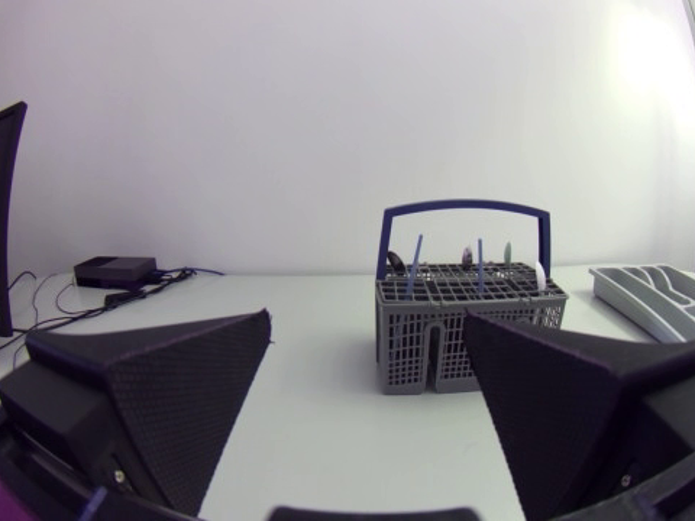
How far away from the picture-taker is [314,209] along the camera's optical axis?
780 millimetres

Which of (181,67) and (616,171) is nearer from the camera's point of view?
(181,67)

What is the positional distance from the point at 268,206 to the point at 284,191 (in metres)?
0.054

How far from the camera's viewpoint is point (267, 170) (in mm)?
755

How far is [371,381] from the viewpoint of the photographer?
393 millimetres

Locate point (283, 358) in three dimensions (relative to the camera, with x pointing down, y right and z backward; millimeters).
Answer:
(140, -93, -449)

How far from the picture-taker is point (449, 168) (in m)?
0.747

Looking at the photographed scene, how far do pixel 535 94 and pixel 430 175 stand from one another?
380 millimetres

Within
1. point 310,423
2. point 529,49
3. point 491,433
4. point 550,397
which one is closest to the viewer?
point 550,397

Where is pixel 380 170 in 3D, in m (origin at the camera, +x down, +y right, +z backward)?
(-0.213, 0.076, -0.752)

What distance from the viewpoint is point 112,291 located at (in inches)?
26.33

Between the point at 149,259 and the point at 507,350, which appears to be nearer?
the point at 507,350

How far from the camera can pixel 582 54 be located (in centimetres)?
63.5

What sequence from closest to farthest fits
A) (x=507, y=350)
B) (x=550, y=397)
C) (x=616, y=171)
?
(x=550, y=397) < (x=507, y=350) < (x=616, y=171)

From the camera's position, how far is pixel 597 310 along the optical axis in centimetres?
50.4

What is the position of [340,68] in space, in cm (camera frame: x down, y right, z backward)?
(-45.2, -2.2, -68.3)

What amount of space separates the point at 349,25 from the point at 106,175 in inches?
31.38

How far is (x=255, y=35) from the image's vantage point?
657mm

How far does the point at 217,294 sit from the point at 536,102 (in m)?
0.927

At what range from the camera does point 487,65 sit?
0.669 metres

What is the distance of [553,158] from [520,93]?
200 millimetres

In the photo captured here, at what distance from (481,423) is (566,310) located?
36.8 centimetres

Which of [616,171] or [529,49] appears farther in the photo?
[616,171]
